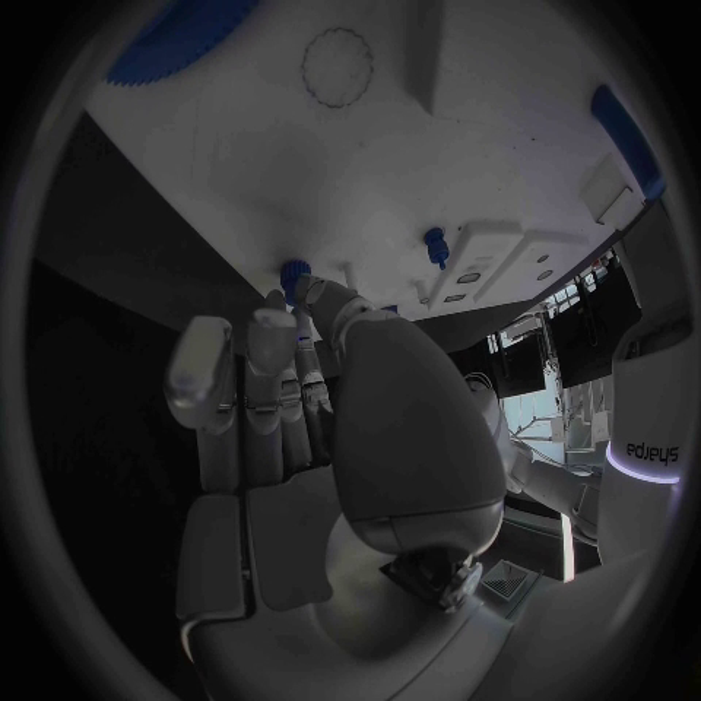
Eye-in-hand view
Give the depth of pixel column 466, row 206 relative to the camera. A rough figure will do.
9 cm.

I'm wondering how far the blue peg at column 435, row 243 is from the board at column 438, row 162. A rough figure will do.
5 cm.

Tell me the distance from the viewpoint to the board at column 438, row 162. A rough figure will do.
7 cm.

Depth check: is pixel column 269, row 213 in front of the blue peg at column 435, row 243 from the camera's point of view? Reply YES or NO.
YES.

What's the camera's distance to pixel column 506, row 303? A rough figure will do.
25 cm.

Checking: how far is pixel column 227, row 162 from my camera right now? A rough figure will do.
6 cm.

